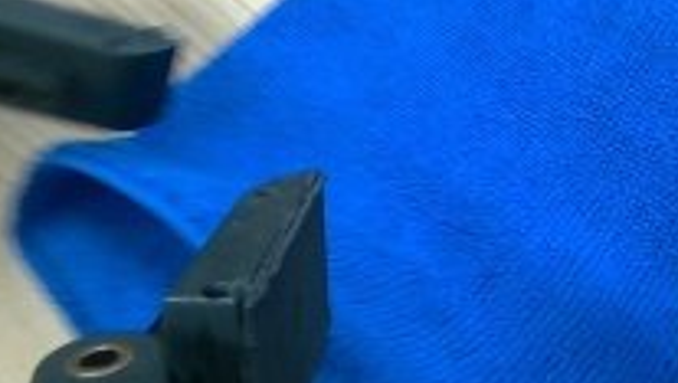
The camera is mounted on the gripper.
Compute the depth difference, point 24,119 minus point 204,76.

approx. 5.4 cm

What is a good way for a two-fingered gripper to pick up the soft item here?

Pinch a raised fold or edge

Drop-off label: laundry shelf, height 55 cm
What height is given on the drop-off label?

55 cm

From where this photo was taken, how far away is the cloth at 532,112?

approx. 15.0 cm

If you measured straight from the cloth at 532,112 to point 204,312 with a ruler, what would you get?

approx. 10.2 cm

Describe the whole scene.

A bright blue textured cloth covers most of the view, with its edge curling up on the left. Two dark gripper fingers reach in from the left and the bottom. A pale wood-grain surface is visible beneath the cloth.

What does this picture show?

The dark fingers of a gripper are positioned over a bright blue cloth on a pale wood-look surface.

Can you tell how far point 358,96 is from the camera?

approx. 16.8 cm

